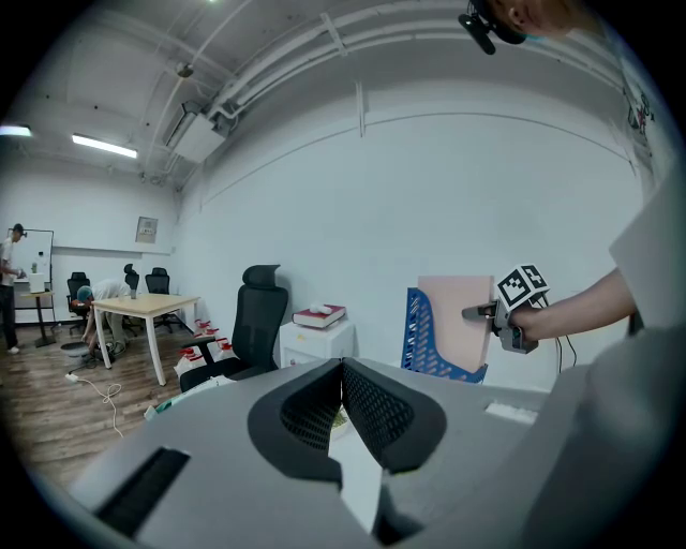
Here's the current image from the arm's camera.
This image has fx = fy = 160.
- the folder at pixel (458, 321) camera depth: 372 mm
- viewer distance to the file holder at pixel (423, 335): 467 mm
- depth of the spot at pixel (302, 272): 1103 mm
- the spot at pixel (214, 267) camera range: 1734 mm
